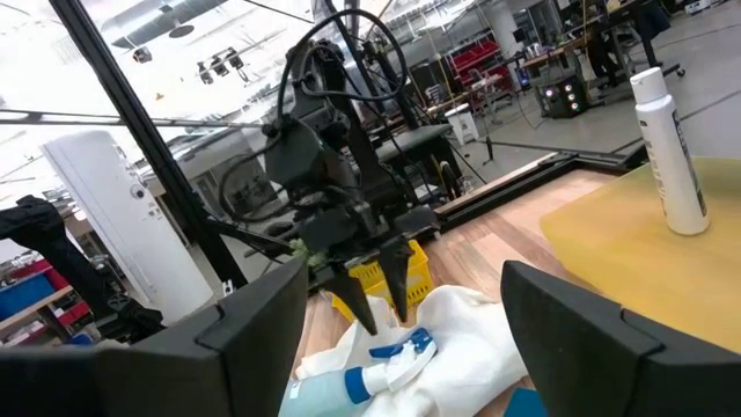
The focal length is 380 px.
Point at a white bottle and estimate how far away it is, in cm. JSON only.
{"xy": [683, 200], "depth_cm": 39.8}
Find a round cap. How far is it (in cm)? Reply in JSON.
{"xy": [646, 81], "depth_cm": 38.2}
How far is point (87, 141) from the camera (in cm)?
330.2
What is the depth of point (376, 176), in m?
0.714
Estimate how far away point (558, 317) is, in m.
0.079
